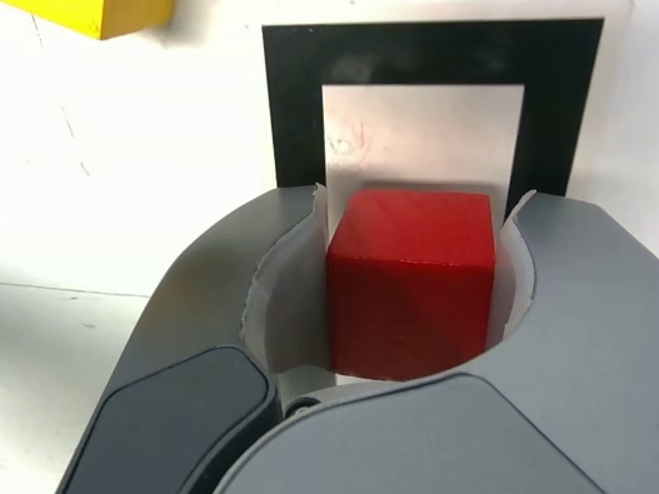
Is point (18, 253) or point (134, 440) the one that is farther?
point (18, 253)

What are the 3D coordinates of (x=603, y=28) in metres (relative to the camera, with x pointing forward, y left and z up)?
(0.133, -0.076, 0.060)

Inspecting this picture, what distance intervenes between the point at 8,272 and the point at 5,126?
0.075m

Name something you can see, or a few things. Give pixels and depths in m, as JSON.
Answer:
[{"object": "red cube", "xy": [409, 284], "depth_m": 0.122}]

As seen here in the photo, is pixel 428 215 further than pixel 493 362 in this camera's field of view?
Yes

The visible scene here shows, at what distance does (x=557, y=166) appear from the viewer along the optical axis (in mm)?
156

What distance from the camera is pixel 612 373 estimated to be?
0.063 metres

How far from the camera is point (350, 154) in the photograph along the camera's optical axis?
16.5 centimetres

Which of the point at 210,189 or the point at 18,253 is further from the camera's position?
the point at 18,253

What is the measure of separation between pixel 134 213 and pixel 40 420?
172 mm

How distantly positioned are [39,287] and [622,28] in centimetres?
24.7

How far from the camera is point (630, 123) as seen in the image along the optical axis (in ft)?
0.476

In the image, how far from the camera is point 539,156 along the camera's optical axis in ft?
0.508

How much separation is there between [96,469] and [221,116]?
12.7cm

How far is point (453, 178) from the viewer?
16.3 centimetres

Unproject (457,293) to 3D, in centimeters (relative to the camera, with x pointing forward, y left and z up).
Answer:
(12.0, -3.1, -1.1)

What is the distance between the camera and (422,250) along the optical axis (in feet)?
0.404

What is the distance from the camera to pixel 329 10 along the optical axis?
0.142 meters
